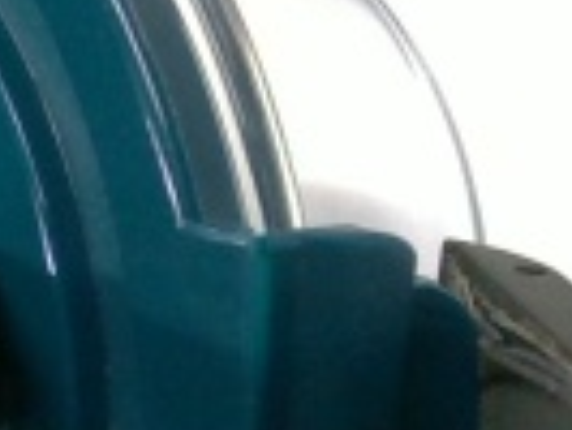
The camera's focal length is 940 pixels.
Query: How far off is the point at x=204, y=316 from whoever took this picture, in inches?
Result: In camera coordinates, the point at x=204, y=316 has a depth of 2.9 in.
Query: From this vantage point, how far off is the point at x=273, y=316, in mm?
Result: The point at x=273, y=316 has a depth from the camera of 71 mm.
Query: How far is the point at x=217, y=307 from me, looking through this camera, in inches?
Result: The camera is separated from the point at x=217, y=307 by 2.9 in.
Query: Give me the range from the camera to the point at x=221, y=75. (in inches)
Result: Along the camera's viewing axis, the point at x=221, y=75 is 3.3 in out.
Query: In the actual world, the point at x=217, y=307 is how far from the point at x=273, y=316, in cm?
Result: Going straight from the point at x=217, y=307 to the point at x=273, y=316 covers 0.5 cm.
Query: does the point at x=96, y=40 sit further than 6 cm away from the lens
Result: Yes
